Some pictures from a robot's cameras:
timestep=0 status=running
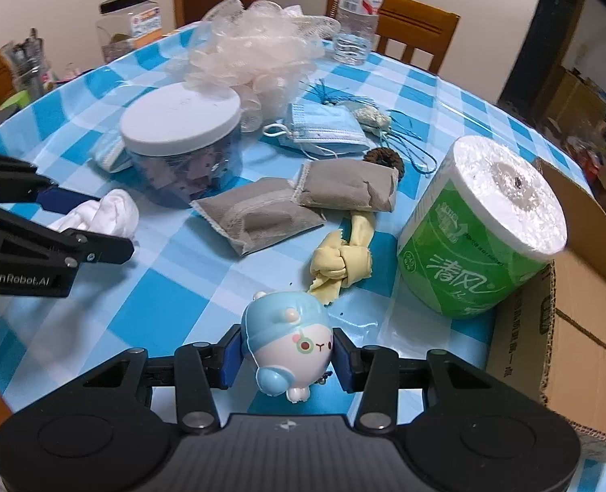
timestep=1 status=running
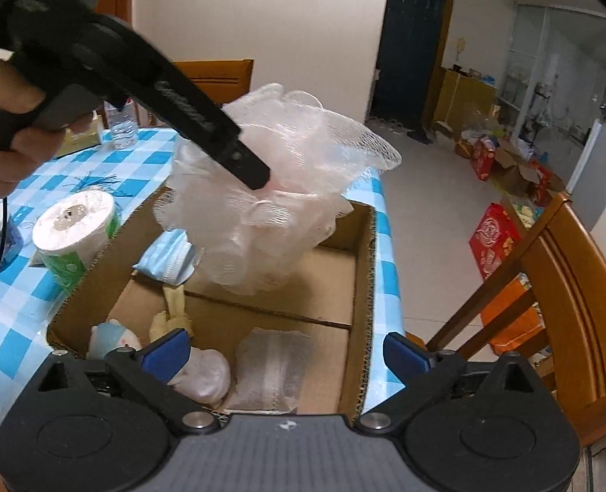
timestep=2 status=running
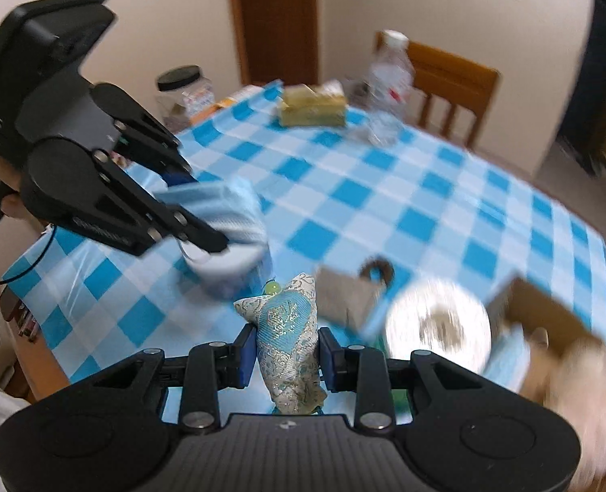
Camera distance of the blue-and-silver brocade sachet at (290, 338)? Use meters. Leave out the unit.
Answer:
0.129
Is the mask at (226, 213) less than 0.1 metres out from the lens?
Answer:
no
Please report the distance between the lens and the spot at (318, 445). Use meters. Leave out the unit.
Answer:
0.048
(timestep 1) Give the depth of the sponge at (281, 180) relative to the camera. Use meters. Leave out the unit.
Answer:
0.168
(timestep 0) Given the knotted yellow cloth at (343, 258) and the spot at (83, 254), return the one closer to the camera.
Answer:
spot at (83, 254)
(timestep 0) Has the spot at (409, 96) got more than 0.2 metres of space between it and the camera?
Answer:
yes
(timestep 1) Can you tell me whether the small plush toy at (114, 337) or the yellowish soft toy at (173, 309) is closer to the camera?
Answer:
small plush toy
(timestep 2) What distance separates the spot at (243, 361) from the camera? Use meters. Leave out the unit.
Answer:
0.104
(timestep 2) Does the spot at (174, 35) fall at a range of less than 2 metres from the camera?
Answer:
yes
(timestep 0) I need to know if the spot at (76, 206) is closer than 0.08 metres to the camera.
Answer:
no
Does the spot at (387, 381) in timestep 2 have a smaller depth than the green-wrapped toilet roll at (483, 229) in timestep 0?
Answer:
yes
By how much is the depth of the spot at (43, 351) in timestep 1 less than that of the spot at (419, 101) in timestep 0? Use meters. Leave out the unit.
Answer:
0.185
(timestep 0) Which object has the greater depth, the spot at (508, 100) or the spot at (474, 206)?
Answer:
spot at (508, 100)
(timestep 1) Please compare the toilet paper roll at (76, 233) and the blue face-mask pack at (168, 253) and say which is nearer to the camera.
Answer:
toilet paper roll
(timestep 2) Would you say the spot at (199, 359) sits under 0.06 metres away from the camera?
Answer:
no
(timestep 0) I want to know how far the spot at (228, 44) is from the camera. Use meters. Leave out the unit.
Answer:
0.208
